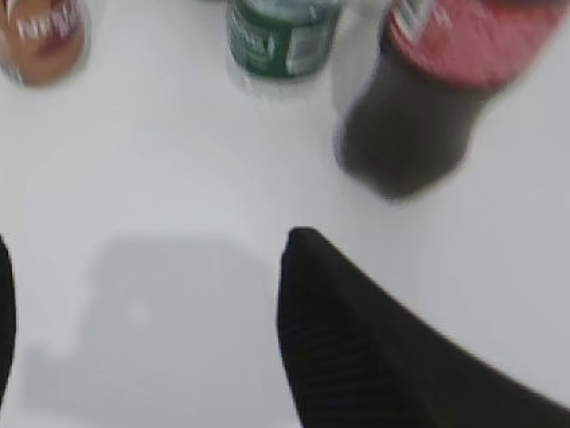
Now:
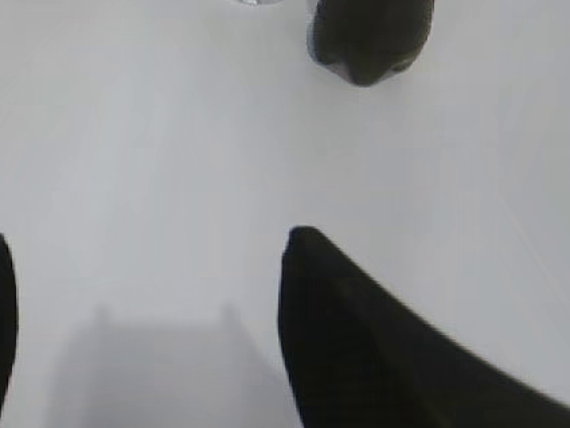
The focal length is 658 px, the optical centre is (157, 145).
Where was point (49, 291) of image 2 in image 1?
[74, 349]
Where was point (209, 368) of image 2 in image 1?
[231, 418]
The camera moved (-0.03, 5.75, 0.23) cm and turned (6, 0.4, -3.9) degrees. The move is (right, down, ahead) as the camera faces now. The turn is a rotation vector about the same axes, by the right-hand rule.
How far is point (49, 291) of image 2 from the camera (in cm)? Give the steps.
In image 1: (74, 349)
Lens distortion: small
Corrected for the turn = (74, 349) rotated by (-6, -0.4, 3.9) degrees = (49, 421)
Shift in y = 421 - 291 = 130 px
Pixels from centre = 421 - 145 = 276 px
Depth = (focal length · move down - pixels from centre · move ahead) / shift = (658 · 5.75 - 276 · 0.23) / 130 = (3783.5 - 63.48) / 130 = 3720.02 / 130 = 28.6 cm
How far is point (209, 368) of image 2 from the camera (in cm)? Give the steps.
In image 1: (231, 418)
Lens distortion: small
Corrected for the turn = (231, 418) rotated by (-6, -0.4, 3.9) degrees = (208, 507)
Shift in y = 507 - 368 = 139 px
Pixels from centre = 507 - 145 = 362 px
Depth = (focal length · move down - pixels from centre · move ahead) / shift = (658 · 5.75 - 362 · 0.23) / 139 = (3783.5 - 83.26) / 139 = 3700.24 / 139 = 26.6 cm
